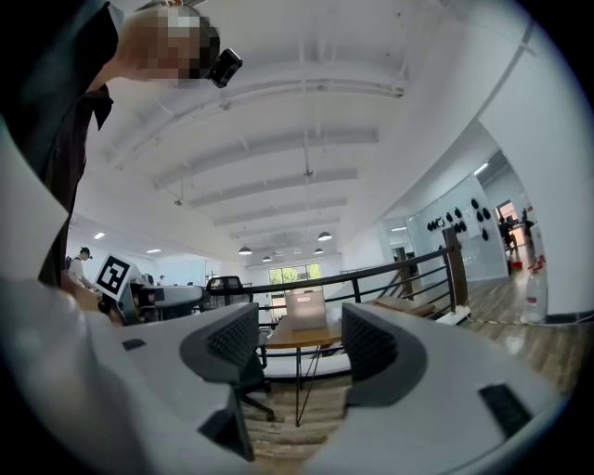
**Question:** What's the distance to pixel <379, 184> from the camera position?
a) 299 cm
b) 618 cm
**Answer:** a

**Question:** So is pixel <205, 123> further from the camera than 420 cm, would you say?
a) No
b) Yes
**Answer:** a

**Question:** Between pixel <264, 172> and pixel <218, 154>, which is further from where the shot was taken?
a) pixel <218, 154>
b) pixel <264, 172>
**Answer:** b

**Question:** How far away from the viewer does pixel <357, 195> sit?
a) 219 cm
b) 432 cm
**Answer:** b

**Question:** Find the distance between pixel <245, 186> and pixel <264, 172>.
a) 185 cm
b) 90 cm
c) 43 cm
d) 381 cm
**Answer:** b

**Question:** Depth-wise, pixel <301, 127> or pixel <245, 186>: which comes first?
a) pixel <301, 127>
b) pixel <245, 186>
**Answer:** a

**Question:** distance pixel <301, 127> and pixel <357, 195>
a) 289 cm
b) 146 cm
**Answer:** a

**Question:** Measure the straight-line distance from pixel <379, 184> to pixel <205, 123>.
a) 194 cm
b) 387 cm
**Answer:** b

